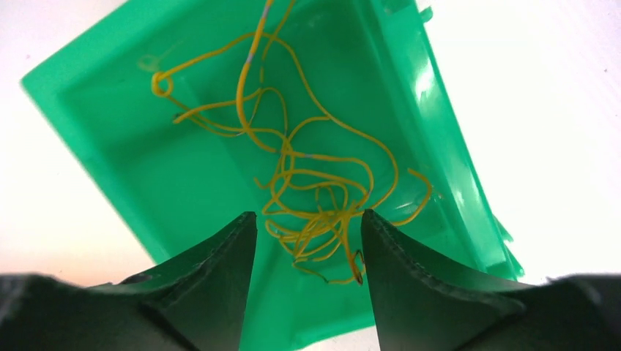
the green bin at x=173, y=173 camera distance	14.0cm
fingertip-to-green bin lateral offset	left by 5.9cm
